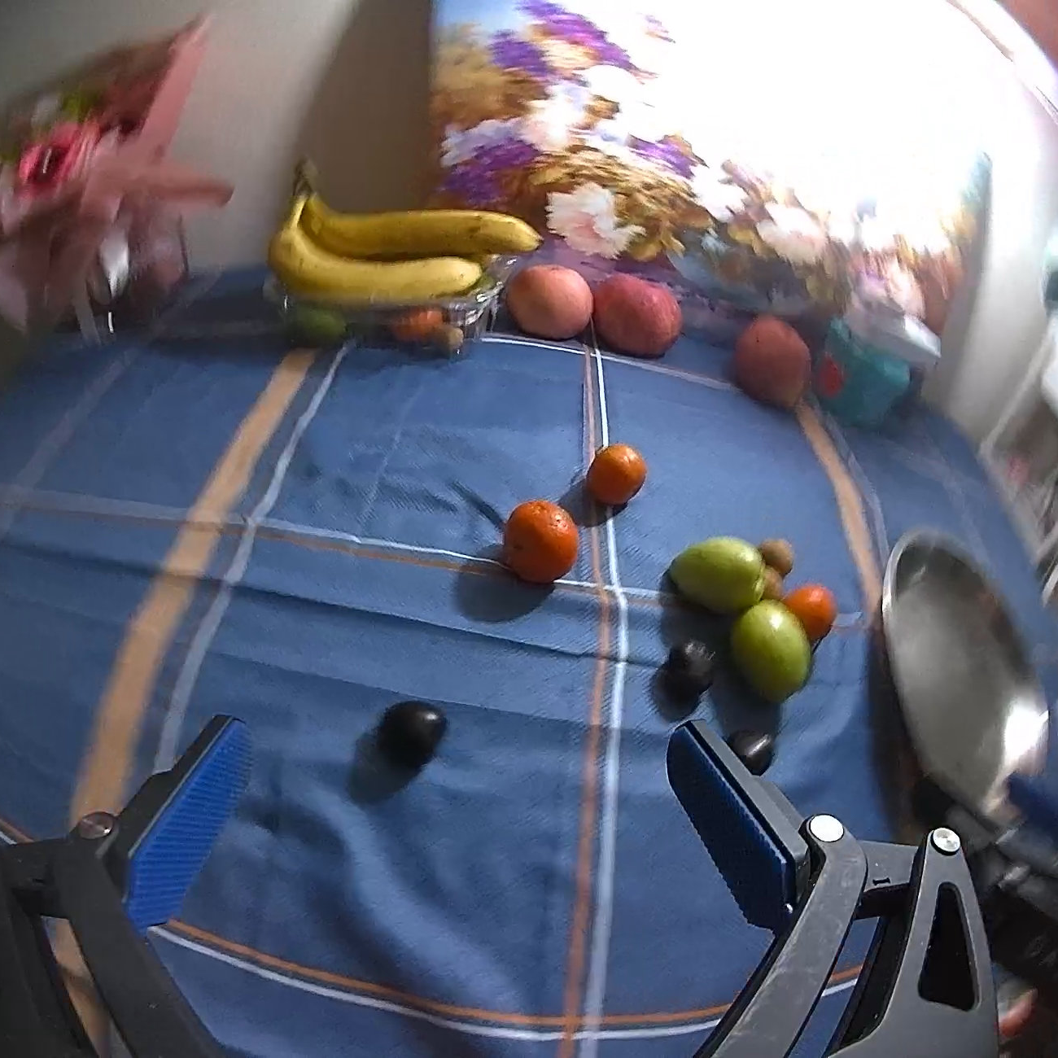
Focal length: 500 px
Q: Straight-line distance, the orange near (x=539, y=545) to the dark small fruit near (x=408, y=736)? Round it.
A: 11 centimeters
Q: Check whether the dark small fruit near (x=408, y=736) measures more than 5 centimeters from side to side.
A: no
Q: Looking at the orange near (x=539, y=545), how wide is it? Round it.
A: 4 centimeters
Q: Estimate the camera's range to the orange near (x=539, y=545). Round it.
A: 23 centimeters
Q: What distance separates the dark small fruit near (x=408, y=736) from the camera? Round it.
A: 19 centimeters
